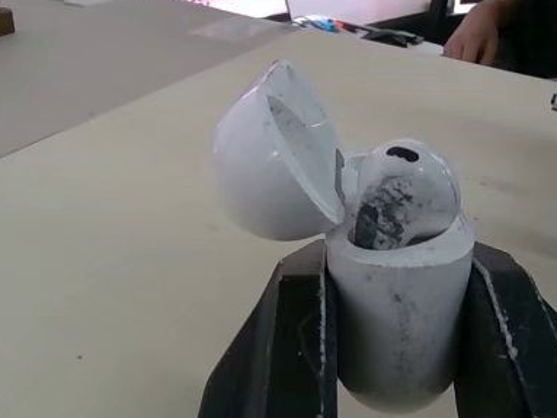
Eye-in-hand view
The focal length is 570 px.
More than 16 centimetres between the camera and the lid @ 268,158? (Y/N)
N.
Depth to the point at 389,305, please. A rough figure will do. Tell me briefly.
Estimated at 7 centimetres.
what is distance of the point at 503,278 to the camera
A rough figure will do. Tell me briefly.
About 7 centimetres from the camera.
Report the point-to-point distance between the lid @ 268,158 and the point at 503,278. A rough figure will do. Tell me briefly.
About 4 centimetres apart.
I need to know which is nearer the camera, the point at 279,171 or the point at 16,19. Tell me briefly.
the point at 279,171
